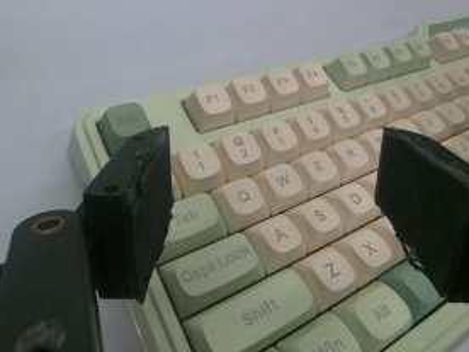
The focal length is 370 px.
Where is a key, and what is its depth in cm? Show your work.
Pixel: (214, 271)
Endpoints: (169, 293), (254, 251)
Size in pixels = √((254 - 169)² + (293 - 251)²) = 95 px
Actual size ≈ 3.1 cm
Distance from the camera = focal length × actual size / size in pixels = 370 × 3.1 / 95 = 12.1 cm
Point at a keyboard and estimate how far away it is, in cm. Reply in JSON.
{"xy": [284, 274], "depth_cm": 12.4}
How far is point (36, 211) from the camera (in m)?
0.15
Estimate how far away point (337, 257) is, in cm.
13.0
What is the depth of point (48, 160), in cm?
17.1
